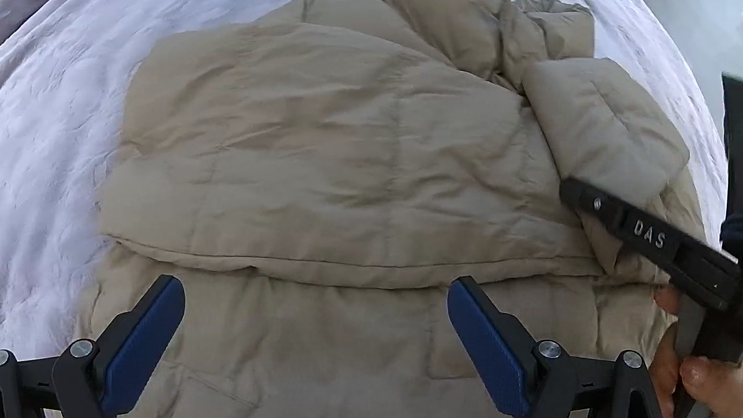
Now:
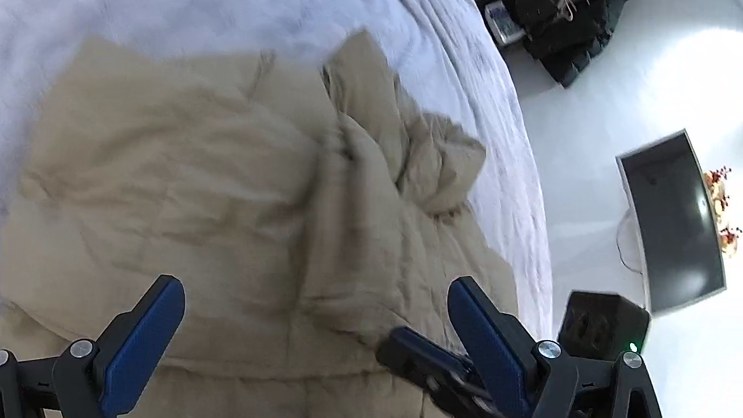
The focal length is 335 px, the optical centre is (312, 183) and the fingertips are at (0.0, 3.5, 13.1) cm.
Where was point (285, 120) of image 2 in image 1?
[334, 27]
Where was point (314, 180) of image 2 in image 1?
[378, 63]
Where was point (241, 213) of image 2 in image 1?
[304, 109]
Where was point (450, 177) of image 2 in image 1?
[558, 43]
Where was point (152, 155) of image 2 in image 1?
[214, 91]
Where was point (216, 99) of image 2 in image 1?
[259, 32]
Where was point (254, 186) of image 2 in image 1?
[312, 83]
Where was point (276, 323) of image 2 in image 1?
[369, 209]
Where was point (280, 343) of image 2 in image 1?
[378, 230]
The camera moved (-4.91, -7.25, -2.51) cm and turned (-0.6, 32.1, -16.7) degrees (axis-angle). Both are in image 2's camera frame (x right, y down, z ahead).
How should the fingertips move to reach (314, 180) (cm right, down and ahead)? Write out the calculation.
In image 1: (378, 63)
Lens distortion: small
Corrected for the turn = (378, 63) rotated by (0.6, -32.1, 16.7) degrees = (221, 53)
Disparity in y = 53 - 180 = -127 px
Pixels from centre = 53 - 183 = -130 px
Depth = (focal length * move down - pixels from centre * move ahead) / disparity = (335 * (-7.25) - (-130) * (-2.51)) / (-127) = (-2428.75 - 326.3) / (-127) = -2755.05 / (-127) = 21.7 cm
Right of the camera = (x - centre x) * depth / focal length = (314 - 312) * 21.7 / 335 = 0.1 cm
Down from the camera = (y - centre y) * depth / focal length = (180 - 183) * 21.7 / 335 = -0.2 cm
From the fingertips = (right, down, depth) - fingertips = (0.1, -0.2, 21.7) - (0.0, 3.5, 13.1) = (0.1, -3.7, 8.6) cm
Between the fingers? no
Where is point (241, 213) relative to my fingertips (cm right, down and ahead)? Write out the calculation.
In image 1: (304, 109)
Lens distortion: small
Corrected for the turn = (304, 109) rotated by (0.6, -32.1, 16.7) degrees = (123, 62)
Disparity in y = 62 - 213 = -151 px
Pixels from centre = 62 - 183 = -121 px
Depth = (focal length * move down - pixels from centre * move ahead) / disparity = (335 * (-7.25) - (-121) * (-2.51)) / (-151) = (-2428.75 - 303.71) / (-151) = -2732.46 / (-151) = 18.1 cm
Right of the camera = (x - centre x) * depth / focal length = (241 - 312) * 18.1 / 335 = -3.8 cm
Down from the camera = (y - centre y) * depth / focal length = (213 - 183) * 18.1 / 335 = 1.6 cm
From the fingertips = (right, down, depth) - fingertips = (-3.8, 1.6, 18.1) - (0.0, 3.5, 13.1) = (-3.8, -1.9, 5.0) cm
Between the fingers? no
